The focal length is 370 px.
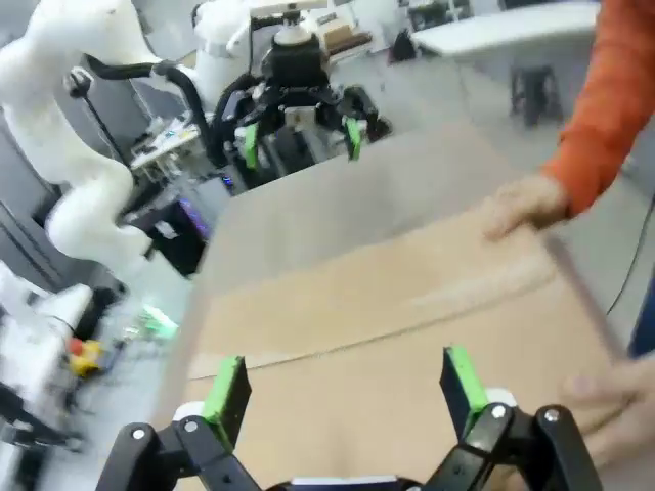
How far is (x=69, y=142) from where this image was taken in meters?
0.556

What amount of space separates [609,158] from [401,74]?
4.073 m

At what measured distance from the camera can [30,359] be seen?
2.337 feet

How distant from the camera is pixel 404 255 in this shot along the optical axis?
355mm

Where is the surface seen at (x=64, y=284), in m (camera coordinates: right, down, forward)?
(-2.534, 0.301, 2.935)

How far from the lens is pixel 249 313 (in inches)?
14.47

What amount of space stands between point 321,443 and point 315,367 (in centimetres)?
6.9

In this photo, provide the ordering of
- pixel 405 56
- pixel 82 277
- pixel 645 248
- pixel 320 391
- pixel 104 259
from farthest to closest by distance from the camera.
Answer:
pixel 405 56, pixel 82 277, pixel 645 248, pixel 104 259, pixel 320 391

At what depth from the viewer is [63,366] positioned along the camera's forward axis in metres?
0.752

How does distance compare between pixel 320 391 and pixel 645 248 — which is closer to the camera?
pixel 320 391

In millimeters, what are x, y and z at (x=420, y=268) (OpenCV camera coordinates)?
(84, 14, 335)

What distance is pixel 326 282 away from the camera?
1.213 feet

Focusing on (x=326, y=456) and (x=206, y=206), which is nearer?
(x=326, y=456)

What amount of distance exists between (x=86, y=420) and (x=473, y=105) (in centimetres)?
303.0

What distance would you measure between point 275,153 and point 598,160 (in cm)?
200.3

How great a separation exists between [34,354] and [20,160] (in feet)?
10.496

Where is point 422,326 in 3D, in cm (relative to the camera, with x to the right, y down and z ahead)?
(7.5, 5.9, 28.9)

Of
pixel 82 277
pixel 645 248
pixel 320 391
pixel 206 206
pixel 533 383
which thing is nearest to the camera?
pixel 533 383

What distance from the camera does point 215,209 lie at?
227.5 centimetres

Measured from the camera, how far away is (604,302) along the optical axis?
117.6cm

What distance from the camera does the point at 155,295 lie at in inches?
29.46

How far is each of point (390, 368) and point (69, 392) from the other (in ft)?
2.899
